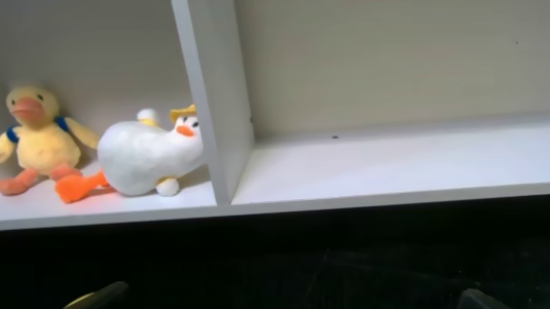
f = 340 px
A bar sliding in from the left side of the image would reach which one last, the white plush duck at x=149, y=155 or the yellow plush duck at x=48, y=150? the white plush duck
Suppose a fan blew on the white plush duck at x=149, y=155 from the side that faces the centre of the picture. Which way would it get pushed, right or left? left
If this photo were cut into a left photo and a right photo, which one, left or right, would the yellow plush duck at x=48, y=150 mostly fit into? left
